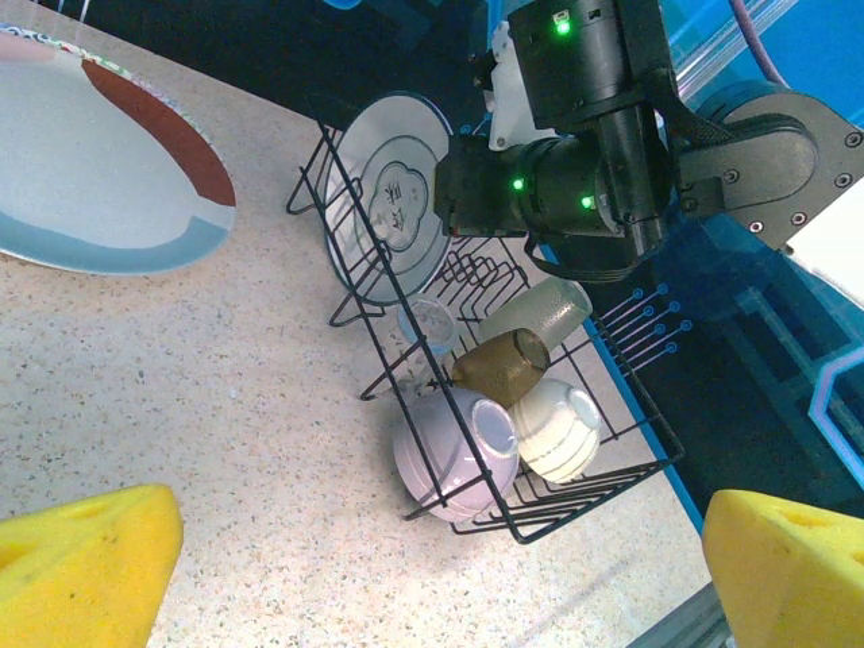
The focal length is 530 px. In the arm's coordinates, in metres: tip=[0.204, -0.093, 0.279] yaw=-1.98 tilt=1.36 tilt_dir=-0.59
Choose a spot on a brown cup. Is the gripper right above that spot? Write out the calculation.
Brown cup: at (498, 369)
Going straight down, the gripper lands: below the picture
Offset right in the picture ≈ 0.225 m
Offset up in the picture ≈ 0.298 m
Picture right, in the arm's axes = (cos(yaw), sin(yaw)) = (cos(-1.98), sin(-1.98)) = (-0.398, -0.917)
Picture up, in the arm's axes = (-sin(yaw), cos(yaw)) = (0.917, -0.398)
Move = offset right * picture right + offset up * picture up = 0.225 * (-0.398, -0.917) + 0.298 * (0.917, -0.398) = (0.184, -0.325) m
New position = tip + move = (0.204, -0.093) + (0.184, -0.325) = (0.388, -0.418) m
Length of the move = sqrt(0.184^2 + (-0.325)^2) = 0.373 m
Lined up (within 0.02 m)? 0.373 >= 0.02, so no
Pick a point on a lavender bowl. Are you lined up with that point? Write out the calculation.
Lavender bowl: at (452, 461)
Going straight down, the gripper lands: below the picture
Offset right in the picture ≈ 0.175 m
Offset up in the picture ≈ 0.180 m
Picture right, in the arm's axes = (cos(yaw), sin(yaw)) = (cos(-1.98), sin(-1.98)) = (-0.398, -0.917)
Picture up, in the arm's axes = (-sin(yaw), cos(yaw)) = (0.917, -0.398)
Move = offset right * picture right + offset up * picture up = 0.175 * (-0.398, -0.917) + 0.180 * (0.917, -0.398) = (0.095, -0.232) m
New position = tip + move = (0.204, -0.093) + (0.095, -0.232) = (0.299, -0.325) m
Length of the move = sqrt(0.095^2 + (-0.232)^2) = 0.251 m
Lined up (within 0.02 m)? 0.251 >= 0.02, so no
